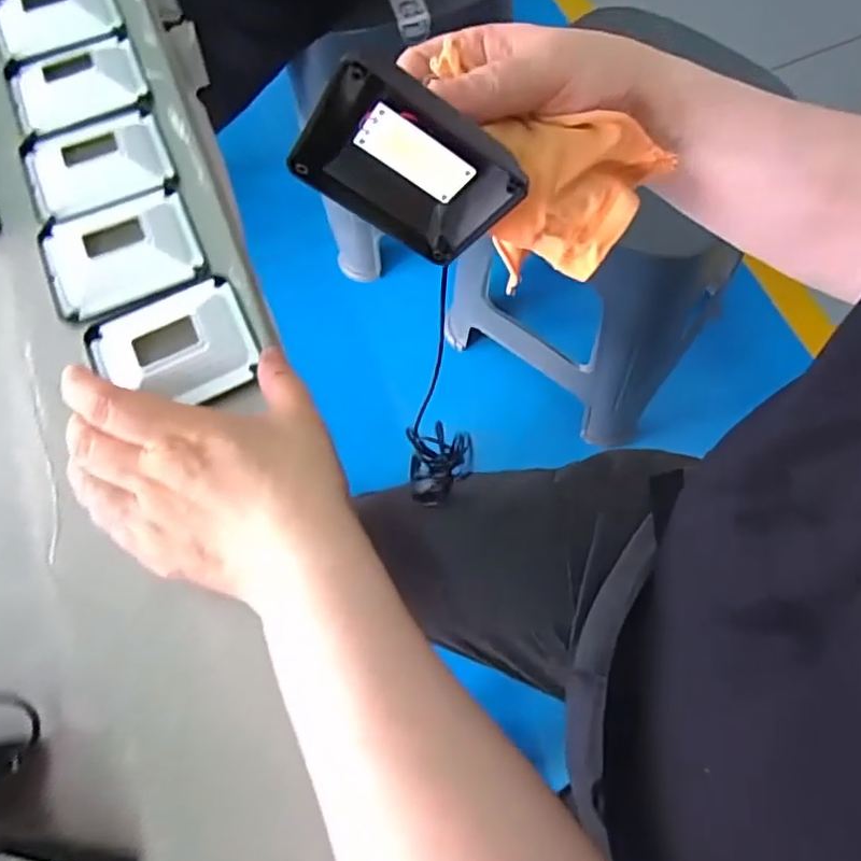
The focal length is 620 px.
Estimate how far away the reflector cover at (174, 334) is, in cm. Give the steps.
Endpoints: (98, 373), (242, 311)
Actual size ≈ 8.1 cm
Apparent size = √((242 − 98)² + (373 − 311)²) = 157 px
Depth = focal length × actual size ÷ apparent size = 620 × 8.1 ÷ 157 = 32.0 cm
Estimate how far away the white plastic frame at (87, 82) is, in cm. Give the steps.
Endpoints: (16, 108), (141, 69)
Actual size ≈ 8.1 cm
Apparent size = √((141 − 16)² + (108 − 69)²) = 131 px
Depth = focal length × actual size ÷ apparent size = 620 × 8.1 ÷ 131 = 38.3 cm
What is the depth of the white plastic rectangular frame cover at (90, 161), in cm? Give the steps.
Endpoints: (30, 185), (165, 146)
Actual size ≈ 8.2 cm
Apparent size = √((165 − 30)² + (185 − 146)²) = 141 px
Depth = focal length × actual size ÷ apparent size = 620 × 8.2 ÷ 141 = 36.1 cm
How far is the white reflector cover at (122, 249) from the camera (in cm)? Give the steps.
Endpoints: (49, 281), (194, 232)
Actual size ≈ 8.3 cm
Apparent size = √((194 − 49)² + (281 − 232)²) = 153 px
Depth = focal length × actual size ÷ apparent size = 620 × 8.3 ÷ 153 = 33.6 cm
